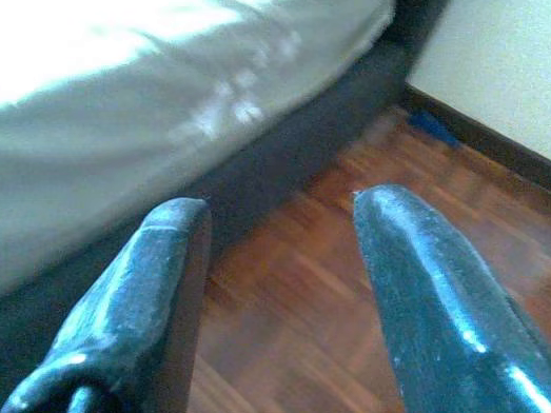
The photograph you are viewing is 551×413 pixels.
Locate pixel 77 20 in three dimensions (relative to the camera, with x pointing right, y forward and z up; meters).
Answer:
(-0.153, 0.319, 0.144)

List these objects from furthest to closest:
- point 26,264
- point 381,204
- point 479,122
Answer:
1. point 479,122
2. point 26,264
3. point 381,204

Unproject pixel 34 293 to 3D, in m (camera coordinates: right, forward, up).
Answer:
(-0.214, 0.376, -0.077)

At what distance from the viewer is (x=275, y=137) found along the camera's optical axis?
563 millimetres

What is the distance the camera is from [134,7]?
35.3cm

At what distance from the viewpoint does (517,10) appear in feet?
2.736

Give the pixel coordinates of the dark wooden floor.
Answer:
(325, 302)

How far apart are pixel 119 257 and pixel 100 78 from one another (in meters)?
0.292

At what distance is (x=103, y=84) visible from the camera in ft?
1.057

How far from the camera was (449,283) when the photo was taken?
6.2 centimetres

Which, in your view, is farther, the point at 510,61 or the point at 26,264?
the point at 510,61

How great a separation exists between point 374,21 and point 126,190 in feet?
1.589

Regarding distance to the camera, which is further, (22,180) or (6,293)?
(6,293)

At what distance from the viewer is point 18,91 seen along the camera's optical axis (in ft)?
0.912

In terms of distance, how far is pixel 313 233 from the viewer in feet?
2.846

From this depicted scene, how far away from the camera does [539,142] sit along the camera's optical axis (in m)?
0.959

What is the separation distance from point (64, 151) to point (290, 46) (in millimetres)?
288

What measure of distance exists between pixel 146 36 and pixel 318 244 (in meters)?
0.593
